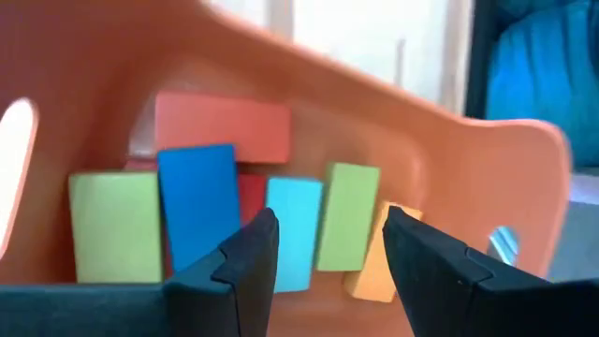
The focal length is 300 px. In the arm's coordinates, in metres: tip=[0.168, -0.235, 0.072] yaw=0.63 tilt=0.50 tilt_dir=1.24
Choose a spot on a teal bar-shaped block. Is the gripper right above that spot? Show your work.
Teal bar-shaped block: pixel (294, 193)
Spot straight below the gripper: (290, 206)
Gap right in the picture ~ 0.003 m
Gap up in the picture ~ 0.007 m
Picture right, in the arm's axes = (cos(yaw), sin(yaw)) = (cos(0.63), sin(0.63)) = (0.808, 0.589)
Picture up, in the arm's axes = (-sin(yaw), cos(yaw)) = (-0.589, 0.808)
Move = gap right * picture right + gap up * picture up = 0.003 * (0.808, 0.589) + 0.007 * (-0.589, 0.808) = (-0.002, 0.007) m
New position = tip + move = (0.168, -0.235) + (-0.002, 0.007) = (0.166, -0.228) m
Distance to move = sqrt((-0.002)**2 + 0.007**2) = 0.007 m
Lined up (within 0.02 m)? 0.007 < 0.02, so yes
